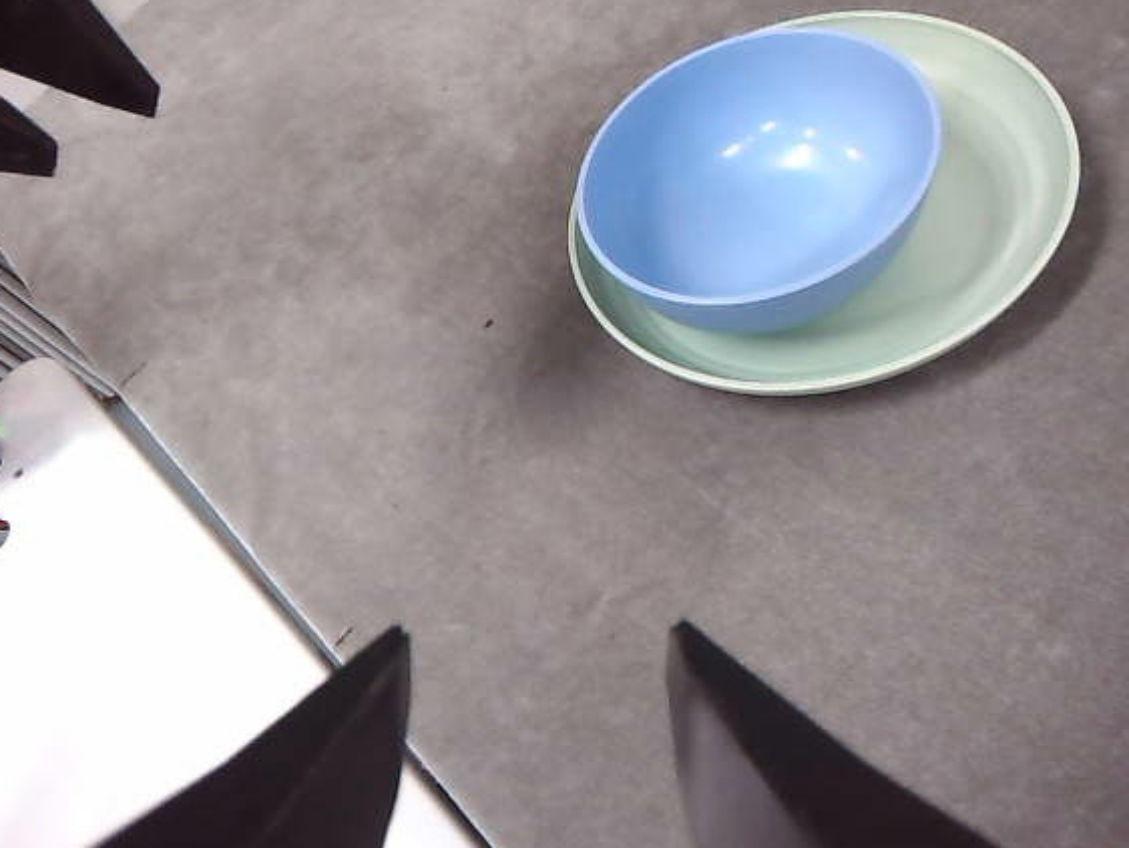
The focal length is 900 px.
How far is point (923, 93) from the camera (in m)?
0.33
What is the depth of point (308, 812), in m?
0.08
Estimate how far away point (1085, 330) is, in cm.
32.8
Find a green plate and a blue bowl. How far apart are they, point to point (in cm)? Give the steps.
Green plate: pixel (989, 230), depth ~ 35.5 cm
Blue bowl: pixel (752, 187), depth ~ 40.3 cm
Difference in the image plane ~ 8.6 cm
Depth difference = 40.3 - 35.5 = 4.8 cm
Straight-line distance = sqrt(difference in the image plane**2 + depth difference**2) = sqrt(8.6**2 + 4.8**2) = 9.8 cm
